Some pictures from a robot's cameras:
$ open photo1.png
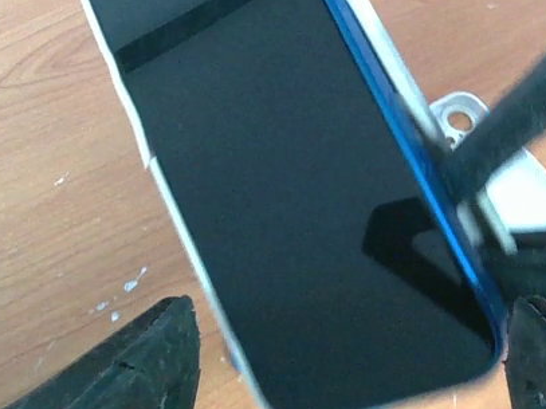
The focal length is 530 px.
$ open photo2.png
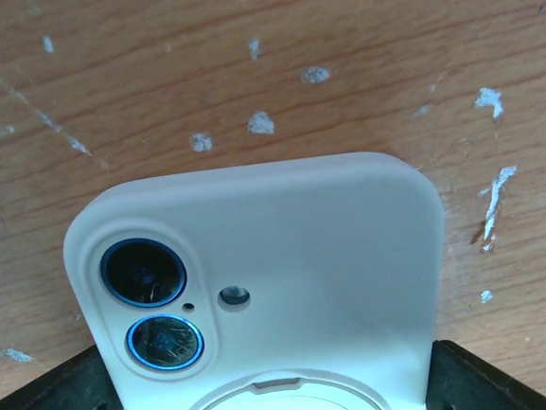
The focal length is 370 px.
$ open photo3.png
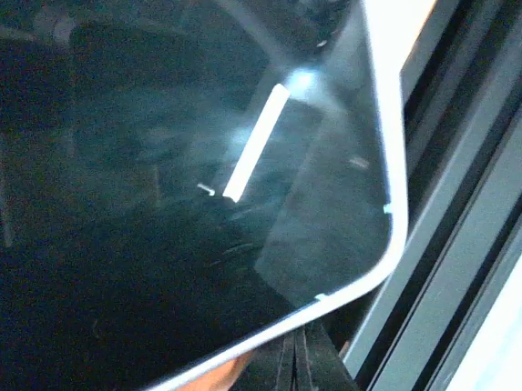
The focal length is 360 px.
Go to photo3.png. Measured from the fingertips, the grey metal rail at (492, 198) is 8 cm away.
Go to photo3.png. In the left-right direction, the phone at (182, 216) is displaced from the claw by 3 cm left.
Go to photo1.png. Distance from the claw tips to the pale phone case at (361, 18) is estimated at 7 cm.
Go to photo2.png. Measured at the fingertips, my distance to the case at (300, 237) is 4 cm.
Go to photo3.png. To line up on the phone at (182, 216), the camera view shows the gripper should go up.
